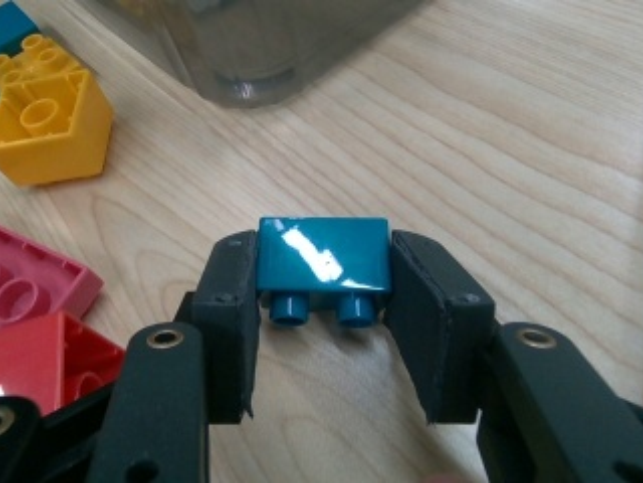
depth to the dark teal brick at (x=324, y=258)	9.3 centimeters.
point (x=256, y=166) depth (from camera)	14.3 centimeters.
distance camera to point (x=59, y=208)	14.1 centimeters.
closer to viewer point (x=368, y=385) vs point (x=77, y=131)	Point (x=368, y=385).
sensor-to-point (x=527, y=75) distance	15.3 centimeters.
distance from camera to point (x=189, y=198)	13.8 centimeters.
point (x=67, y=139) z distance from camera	12.7 centimeters.
